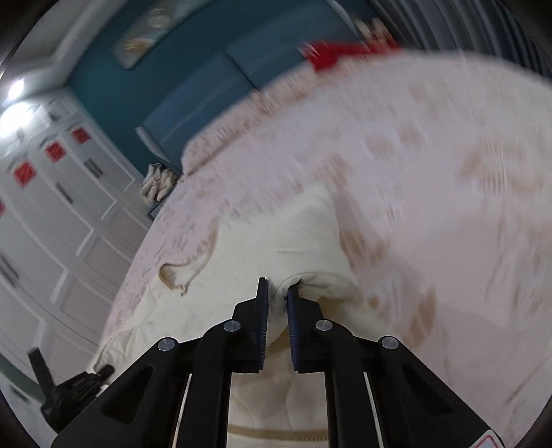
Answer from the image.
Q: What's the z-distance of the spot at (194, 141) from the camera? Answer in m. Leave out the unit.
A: 1.230
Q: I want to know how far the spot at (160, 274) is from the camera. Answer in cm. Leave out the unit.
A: 40.1
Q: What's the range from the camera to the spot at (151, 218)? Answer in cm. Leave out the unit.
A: 174.9
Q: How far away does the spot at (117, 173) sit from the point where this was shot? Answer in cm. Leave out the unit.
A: 156.1
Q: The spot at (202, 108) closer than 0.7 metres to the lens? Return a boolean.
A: False
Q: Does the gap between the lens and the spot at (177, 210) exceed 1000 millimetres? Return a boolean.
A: False
